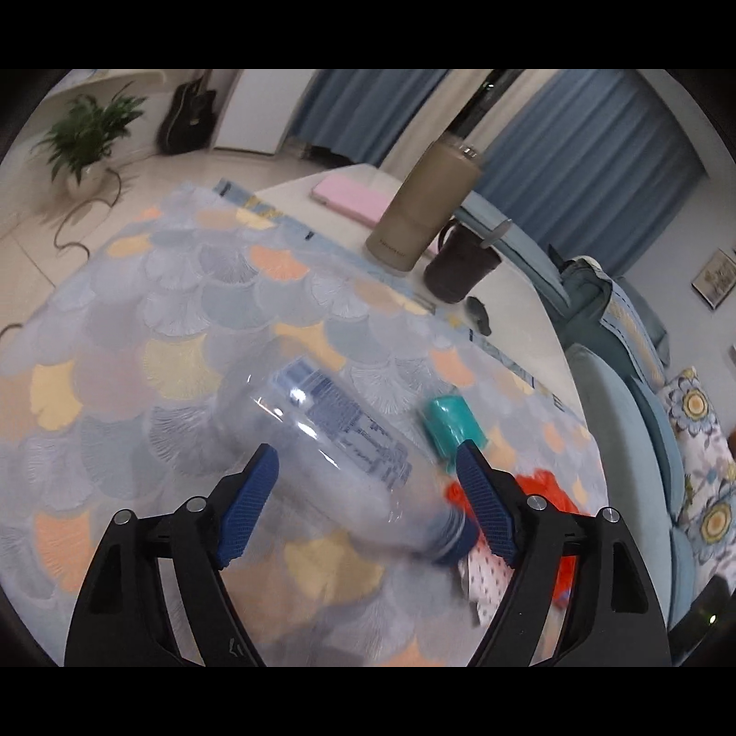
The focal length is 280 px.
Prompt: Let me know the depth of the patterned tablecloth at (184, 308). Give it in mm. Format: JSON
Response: {"estimate_mm": 164}

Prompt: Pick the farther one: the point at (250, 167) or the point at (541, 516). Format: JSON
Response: {"estimate": "point at (250, 167)"}

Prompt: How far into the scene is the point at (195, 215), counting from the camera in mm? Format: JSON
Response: {"estimate_mm": 216}

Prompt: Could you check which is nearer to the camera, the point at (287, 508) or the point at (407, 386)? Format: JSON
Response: {"estimate": "point at (287, 508)"}

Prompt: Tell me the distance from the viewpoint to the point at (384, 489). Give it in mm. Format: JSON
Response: {"estimate_mm": 121}

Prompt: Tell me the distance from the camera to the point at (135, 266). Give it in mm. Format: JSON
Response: {"estimate_mm": 157}

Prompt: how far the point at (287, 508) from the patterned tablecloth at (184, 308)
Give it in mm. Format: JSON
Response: {"estimate_mm": 148}

